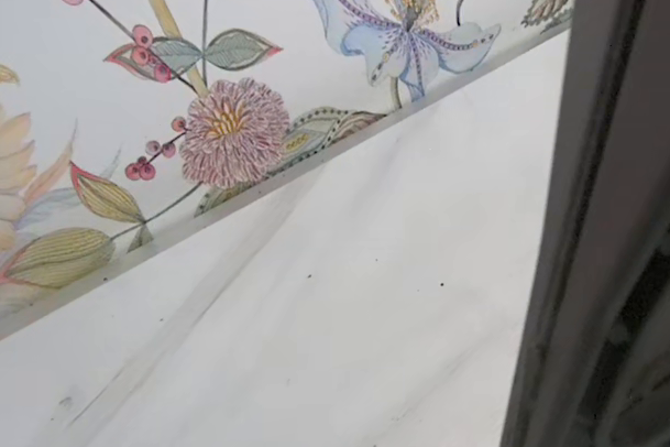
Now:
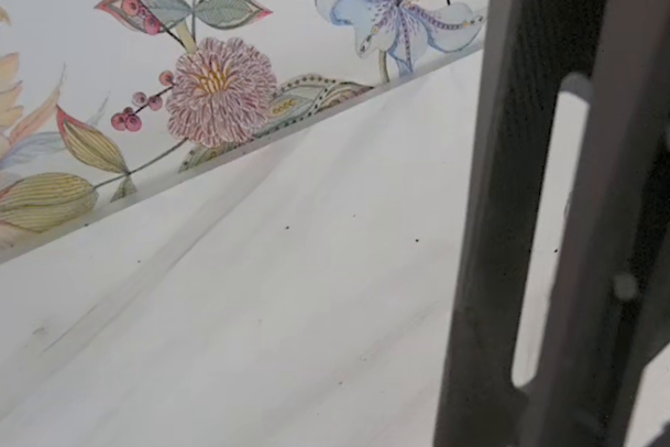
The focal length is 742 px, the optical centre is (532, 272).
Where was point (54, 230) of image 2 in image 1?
[73, 286]
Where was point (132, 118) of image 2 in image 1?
[146, 167]
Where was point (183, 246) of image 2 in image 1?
[205, 300]
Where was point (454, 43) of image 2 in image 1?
[465, 63]
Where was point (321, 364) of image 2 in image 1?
[354, 426]
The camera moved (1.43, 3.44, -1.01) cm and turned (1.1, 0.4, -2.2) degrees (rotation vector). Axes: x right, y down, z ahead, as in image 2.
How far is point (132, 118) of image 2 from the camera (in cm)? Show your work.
In image 1: (146, 167)
Lens distortion: small, but non-square pixels can throw off triangulation
Depth ≈ 53.6 cm
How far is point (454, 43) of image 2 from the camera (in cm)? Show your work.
In image 1: (465, 63)
Lens distortion: small, but non-square pixels can throw off triangulation
Depth ≈ 74.4 cm
